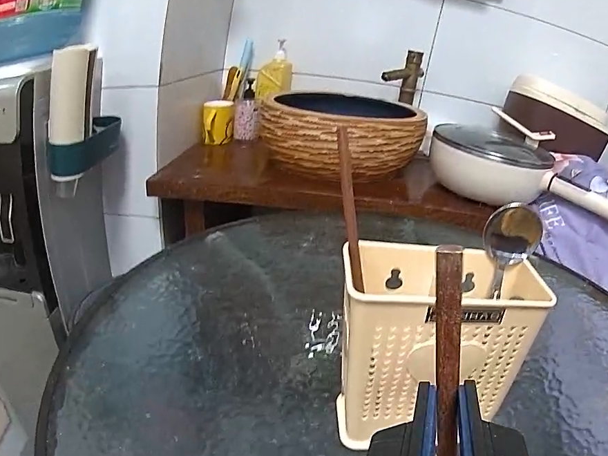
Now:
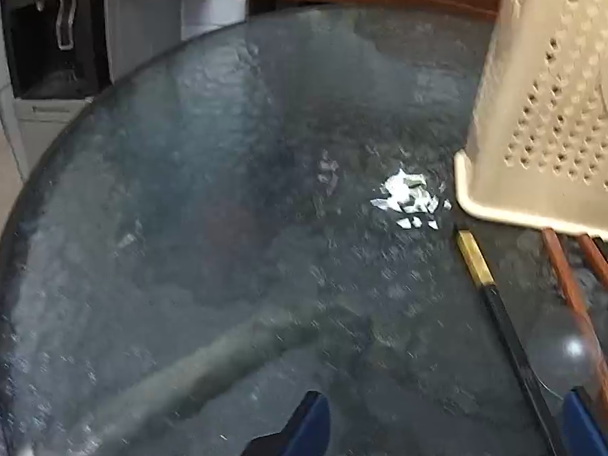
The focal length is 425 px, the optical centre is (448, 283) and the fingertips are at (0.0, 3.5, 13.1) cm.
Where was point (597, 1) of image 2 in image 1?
[394, 332]
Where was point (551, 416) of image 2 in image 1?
out of view
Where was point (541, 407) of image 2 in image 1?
out of view
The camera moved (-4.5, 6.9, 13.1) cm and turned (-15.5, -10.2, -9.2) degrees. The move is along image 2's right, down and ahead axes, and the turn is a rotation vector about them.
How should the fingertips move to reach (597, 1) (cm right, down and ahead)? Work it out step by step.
In image 1: (394, 332)
Lens distortion: too large to triangulate
Estimated depth ≈ 13.5 cm
Right of the camera ≈ 5.9 cm
Down from the camera ≈ -11.3 cm
From the fingertips = (right, down, depth) − fingertips = (5.9, -11.3, 13.5) − (0.0, 3.5, 13.1) = (5.9, -14.8, 0.4) cm
Between the fingers? no
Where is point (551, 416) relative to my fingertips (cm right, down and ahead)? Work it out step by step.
In image 1: out of view, so can't triangulate
Estimated depth ≈ 15.7 cm
Right of the camera ≈ 4.0 cm
Down from the camera ≈ 5.2 cm
From the fingertips = (right, down, depth) − fingertips = (4.0, 5.2, 15.7) − (0.0, 3.5, 13.1) = (4.0, 1.7, 2.6) cm
Between the fingers? no
